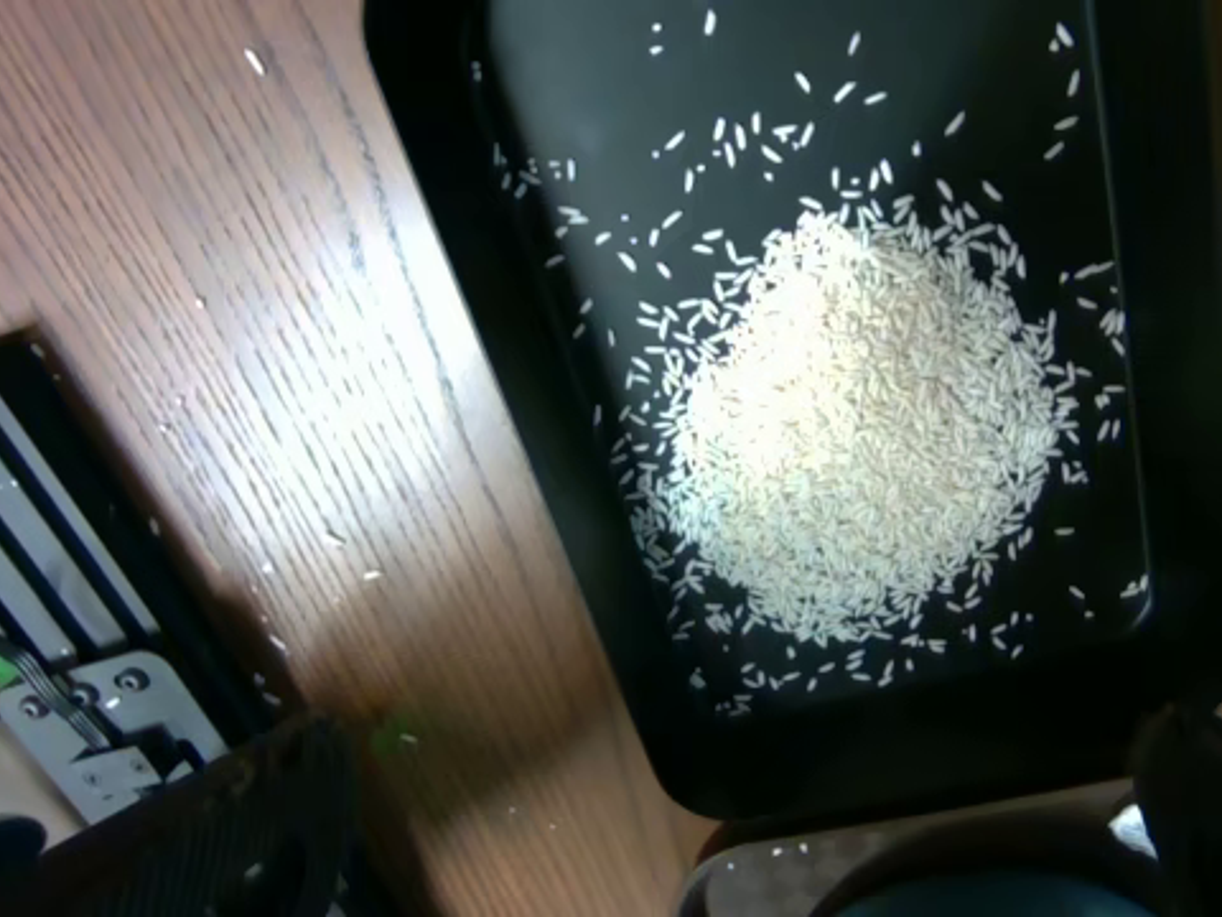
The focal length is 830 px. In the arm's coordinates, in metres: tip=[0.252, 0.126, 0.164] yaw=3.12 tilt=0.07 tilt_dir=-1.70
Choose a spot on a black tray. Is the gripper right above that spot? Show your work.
Black tray: pixel (991, 724)
Going straight down, the gripper lands at: (732, 360)
Offset right in the image ~ 0.095 m
Offset up in the image ~ -0.131 m
Image right, in the arm's axes = (cos(yaw), sin(yaw)) = (cos(3.12), sin(3.12)) = (-1.000, 0.022)
Image up, in the arm's axes = (-sin(yaw), cos(yaw)) = (-0.022, -1.000)
Move = offset right * image right + offset up * image up = 0.095 * (-1.000, 0.022) + (-0.131) * (-0.022, -1.000) = (-0.092, 0.133) m
Goal = tip + move = (0.252, 0.126) + (-0.092, 0.133) = (0.160, 0.259) m
Length of the move = sqrt((-0.092)**2 + 0.133**2) = 0.162 m
Lined up (within 0.02 m)? 0.162 >= 0.02, so no
